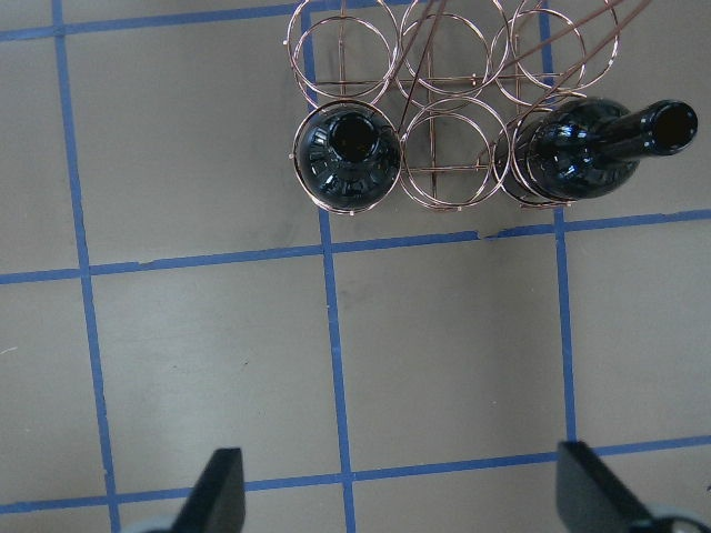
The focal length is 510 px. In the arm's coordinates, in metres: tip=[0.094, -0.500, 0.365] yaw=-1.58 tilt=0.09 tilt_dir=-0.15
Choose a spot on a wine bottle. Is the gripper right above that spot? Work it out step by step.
Wine bottle: at (583, 149)
Spot straight below the gripper: (367, 320)
Offset right in the picture ≈ 0.142 m
Offset up in the picture ≈ 0.133 m
Picture right, in the arm's axes = (cos(yaw), sin(yaw)) = (cos(-1.58), sin(-1.58)) = (-0.009, -1.000)
Picture up, in the arm's axes = (-sin(yaw), cos(yaw)) = (1.000, -0.009)
Move = offset right × picture right + offset up × picture up = 0.142 × (-0.009, -1.000) + 0.133 × (1.000, -0.009) = (0.132, -0.143) m
New position = tip + move = (0.094, -0.500) + (0.132, -0.143) = (0.226, -0.643) m
Length of the move = √(0.132² + (-0.143)²) = 0.195 m
Lined up (within 0.02 m)? 0.195 ≥ 0.02, so no
